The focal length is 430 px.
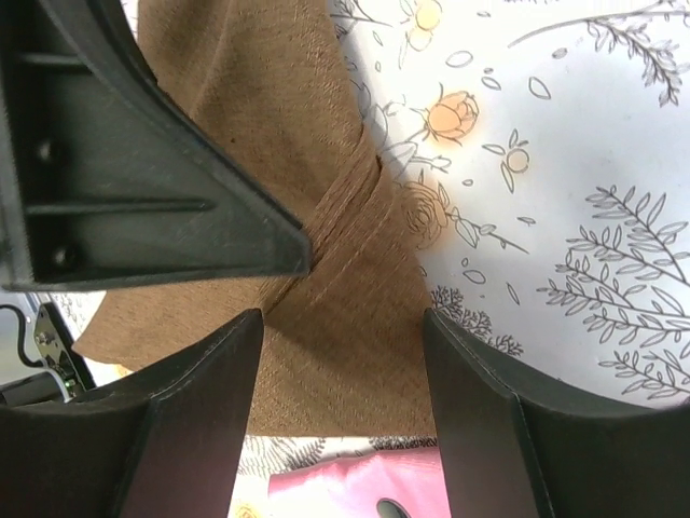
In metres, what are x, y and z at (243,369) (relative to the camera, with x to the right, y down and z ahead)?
(-0.029, 0.030, 0.121)

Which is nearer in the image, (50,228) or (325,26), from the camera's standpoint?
(50,228)

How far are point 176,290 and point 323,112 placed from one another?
157 mm

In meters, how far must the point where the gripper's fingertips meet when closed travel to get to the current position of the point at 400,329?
0.026

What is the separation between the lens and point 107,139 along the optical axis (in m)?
0.121

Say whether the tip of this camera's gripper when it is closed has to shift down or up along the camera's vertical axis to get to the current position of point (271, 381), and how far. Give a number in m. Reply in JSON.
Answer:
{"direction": "down", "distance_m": 0.032}

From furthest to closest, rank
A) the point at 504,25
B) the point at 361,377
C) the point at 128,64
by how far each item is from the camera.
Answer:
the point at 361,377 > the point at 504,25 > the point at 128,64

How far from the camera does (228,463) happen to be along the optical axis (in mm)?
108

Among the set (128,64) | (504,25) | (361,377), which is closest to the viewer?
(128,64)

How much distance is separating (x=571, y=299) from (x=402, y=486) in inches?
4.40

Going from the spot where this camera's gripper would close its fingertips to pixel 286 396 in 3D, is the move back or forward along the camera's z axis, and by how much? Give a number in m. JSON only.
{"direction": "forward", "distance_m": 0.035}

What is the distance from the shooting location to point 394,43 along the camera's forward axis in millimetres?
165

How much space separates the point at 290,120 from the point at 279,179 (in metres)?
0.027

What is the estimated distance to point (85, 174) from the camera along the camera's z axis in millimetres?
123

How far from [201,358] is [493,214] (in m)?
0.110

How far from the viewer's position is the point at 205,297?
0.825ft

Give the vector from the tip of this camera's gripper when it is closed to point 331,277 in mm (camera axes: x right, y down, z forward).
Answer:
(-4, -14, 10)

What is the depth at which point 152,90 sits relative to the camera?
122mm

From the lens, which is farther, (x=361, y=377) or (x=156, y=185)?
(x=361, y=377)

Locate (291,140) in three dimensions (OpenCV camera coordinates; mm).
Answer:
(-24, -54, 187)

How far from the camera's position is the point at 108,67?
0.109 meters

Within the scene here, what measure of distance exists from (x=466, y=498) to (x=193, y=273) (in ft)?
0.319

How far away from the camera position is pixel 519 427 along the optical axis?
0.220 ft

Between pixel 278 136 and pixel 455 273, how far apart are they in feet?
0.324

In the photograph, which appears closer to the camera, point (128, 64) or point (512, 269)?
point (128, 64)

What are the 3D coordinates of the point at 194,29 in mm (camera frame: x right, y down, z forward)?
(-77, -120, 214)

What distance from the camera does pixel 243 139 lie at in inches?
8.01
